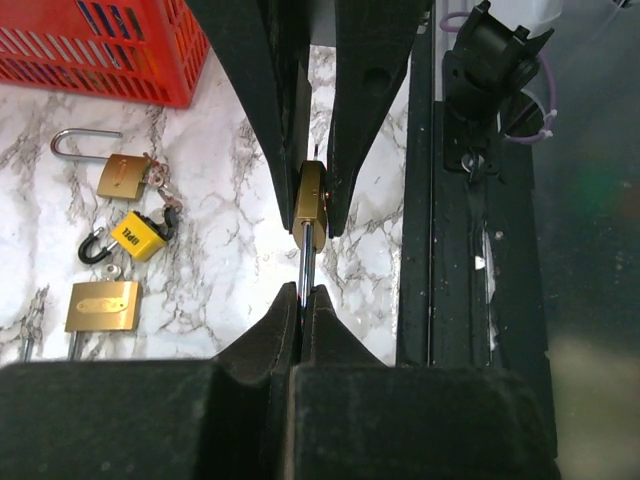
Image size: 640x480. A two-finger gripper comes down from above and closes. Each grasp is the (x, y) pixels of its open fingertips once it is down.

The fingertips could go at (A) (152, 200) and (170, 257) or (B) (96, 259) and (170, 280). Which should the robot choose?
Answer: A

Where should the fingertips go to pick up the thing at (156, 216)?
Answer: [[130, 206], [181, 256]]

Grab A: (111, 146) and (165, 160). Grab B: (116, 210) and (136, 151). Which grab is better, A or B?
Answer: B

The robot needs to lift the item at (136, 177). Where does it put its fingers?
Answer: [[98, 176], [154, 183]]

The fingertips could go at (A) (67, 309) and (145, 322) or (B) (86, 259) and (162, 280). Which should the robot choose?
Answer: A

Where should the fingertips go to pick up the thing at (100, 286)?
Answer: [[63, 317], [149, 313]]

